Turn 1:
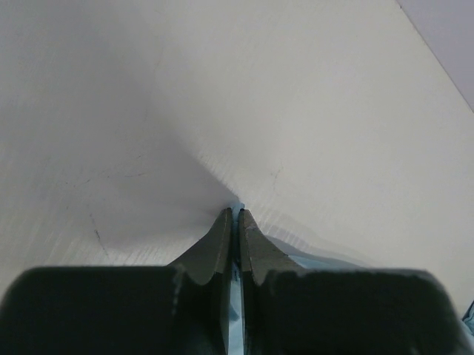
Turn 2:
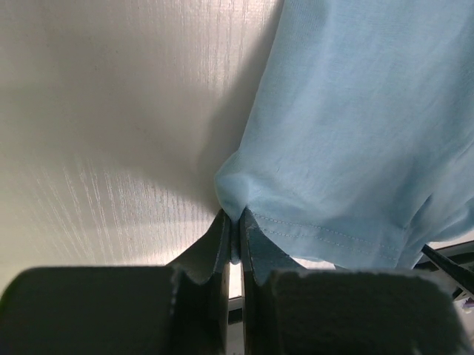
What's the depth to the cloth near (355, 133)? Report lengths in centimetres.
roughly 13.5 centimetres
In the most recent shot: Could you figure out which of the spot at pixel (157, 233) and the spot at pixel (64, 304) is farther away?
the spot at pixel (157, 233)
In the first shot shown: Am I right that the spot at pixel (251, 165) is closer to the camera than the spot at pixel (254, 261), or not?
no
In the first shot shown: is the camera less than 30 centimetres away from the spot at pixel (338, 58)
yes
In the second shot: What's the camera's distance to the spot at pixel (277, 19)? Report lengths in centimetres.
roughly 9.2 centimetres
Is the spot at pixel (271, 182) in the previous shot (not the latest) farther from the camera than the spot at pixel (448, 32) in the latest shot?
yes
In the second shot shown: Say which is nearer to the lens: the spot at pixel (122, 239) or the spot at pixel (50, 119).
the spot at pixel (50, 119)
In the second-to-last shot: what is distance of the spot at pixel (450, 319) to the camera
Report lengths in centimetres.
roughly 3.1 centimetres
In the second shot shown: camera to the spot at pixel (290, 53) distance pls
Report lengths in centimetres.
roughly 9.9 centimetres
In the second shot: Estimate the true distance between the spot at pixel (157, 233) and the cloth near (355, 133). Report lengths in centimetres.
roughly 10.6 centimetres
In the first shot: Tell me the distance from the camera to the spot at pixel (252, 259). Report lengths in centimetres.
roughly 8.2 centimetres
